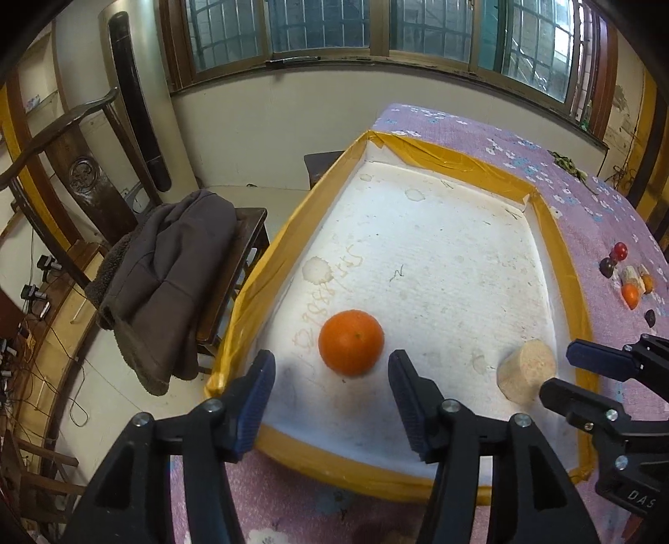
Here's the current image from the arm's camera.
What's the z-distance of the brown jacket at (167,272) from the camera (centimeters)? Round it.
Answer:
about 48 centimeters
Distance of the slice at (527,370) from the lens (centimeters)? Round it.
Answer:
about 11 centimeters
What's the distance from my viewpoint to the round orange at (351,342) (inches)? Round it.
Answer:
about 5 inches
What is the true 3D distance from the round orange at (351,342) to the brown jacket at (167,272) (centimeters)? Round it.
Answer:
about 51 centimeters
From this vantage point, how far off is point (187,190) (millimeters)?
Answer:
about 1510 millimeters
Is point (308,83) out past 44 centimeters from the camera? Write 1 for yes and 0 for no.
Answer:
1
